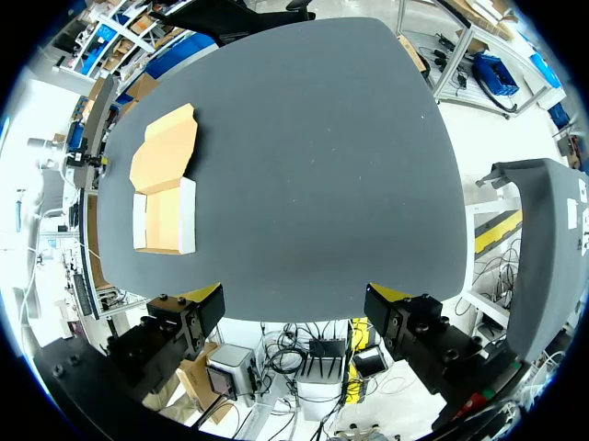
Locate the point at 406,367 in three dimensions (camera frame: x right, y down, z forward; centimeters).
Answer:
(74.4, 100.0, 86.6)

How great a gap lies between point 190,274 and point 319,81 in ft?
1.502

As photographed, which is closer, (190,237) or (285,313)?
(285,313)

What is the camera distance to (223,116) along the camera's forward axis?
1.111 feet

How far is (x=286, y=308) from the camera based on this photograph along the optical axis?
297 mm

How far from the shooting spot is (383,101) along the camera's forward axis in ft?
0.869

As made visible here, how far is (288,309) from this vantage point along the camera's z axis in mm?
296

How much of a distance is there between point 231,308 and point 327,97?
421 mm

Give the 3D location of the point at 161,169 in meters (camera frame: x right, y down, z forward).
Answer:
(-0.288, -0.110, 0.329)

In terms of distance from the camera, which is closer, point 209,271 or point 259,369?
point 209,271

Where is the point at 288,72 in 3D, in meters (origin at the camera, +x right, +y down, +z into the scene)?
(-0.017, -0.302, 0.308)

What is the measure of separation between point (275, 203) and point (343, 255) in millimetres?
133

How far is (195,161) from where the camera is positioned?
350mm

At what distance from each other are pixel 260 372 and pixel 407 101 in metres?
1.426

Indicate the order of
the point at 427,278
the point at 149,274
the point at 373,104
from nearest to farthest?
1. the point at 427,278
2. the point at 373,104
3. the point at 149,274

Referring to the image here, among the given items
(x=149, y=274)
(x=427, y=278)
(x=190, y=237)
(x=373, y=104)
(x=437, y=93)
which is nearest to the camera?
(x=427, y=278)

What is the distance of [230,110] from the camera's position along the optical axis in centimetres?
33.5

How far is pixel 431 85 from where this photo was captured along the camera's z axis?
2.535 ft

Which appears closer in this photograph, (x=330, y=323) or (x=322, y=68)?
(x=322, y=68)

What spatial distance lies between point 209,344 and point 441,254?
155.1 cm

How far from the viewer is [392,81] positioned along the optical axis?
0.259 m

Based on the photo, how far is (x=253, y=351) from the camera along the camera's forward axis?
1013 millimetres

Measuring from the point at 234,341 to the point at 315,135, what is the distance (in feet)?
4.247
